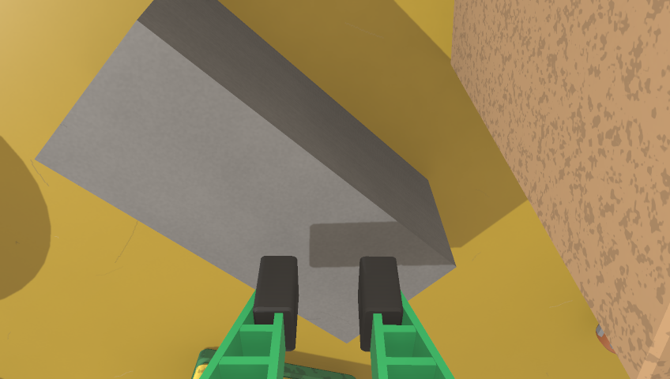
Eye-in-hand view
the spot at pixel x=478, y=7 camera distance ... 10.9 centimetres.
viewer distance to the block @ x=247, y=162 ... 10.9 centimetres.
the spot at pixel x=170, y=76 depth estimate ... 9.8 centimetres.
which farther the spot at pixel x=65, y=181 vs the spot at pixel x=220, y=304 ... The spot at pixel x=220, y=304.
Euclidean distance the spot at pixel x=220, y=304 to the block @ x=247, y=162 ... 9.5 centimetres.
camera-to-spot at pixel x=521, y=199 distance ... 16.6 centimetres.
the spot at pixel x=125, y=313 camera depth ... 18.9 centimetres.
